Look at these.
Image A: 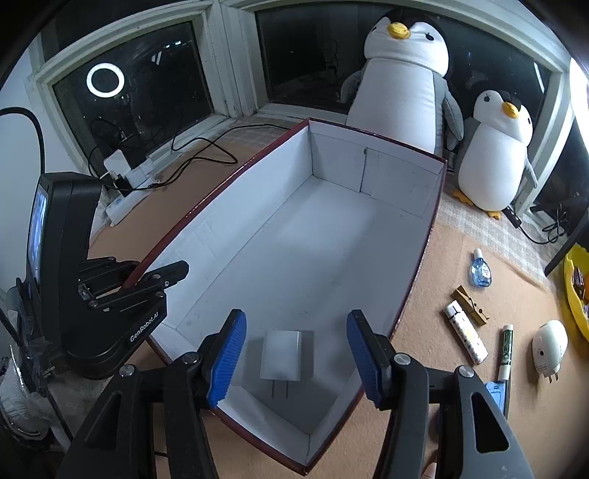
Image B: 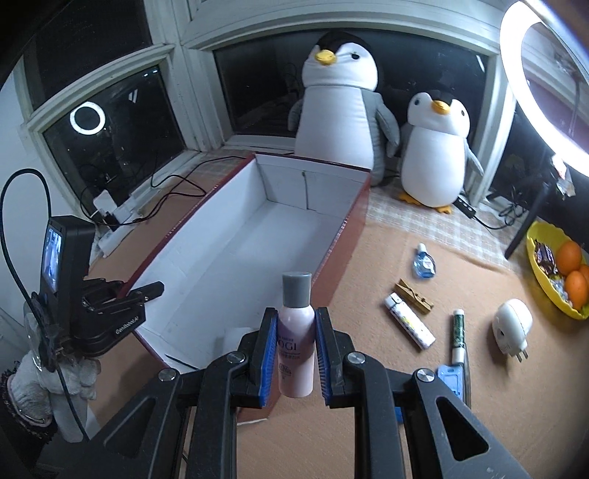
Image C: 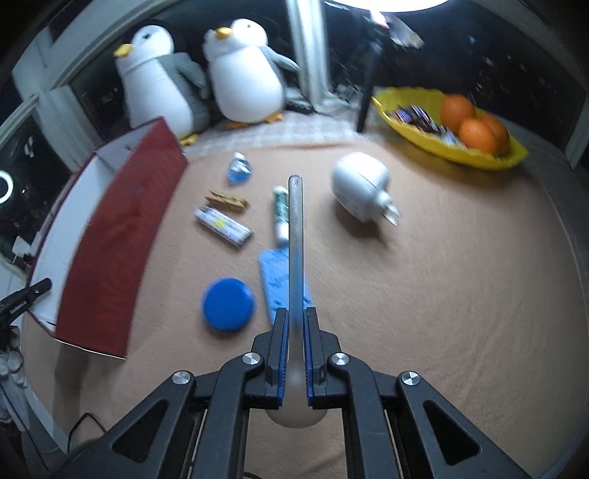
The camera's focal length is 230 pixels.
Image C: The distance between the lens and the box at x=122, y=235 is 20.0 centimetres.
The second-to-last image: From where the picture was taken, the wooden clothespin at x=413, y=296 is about 25.7 centimetres away.
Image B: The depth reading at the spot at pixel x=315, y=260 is 32.0 centimetres.
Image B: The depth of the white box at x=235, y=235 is 36.6 centimetres.
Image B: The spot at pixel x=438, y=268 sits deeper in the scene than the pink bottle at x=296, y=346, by 18.0 centimetres.
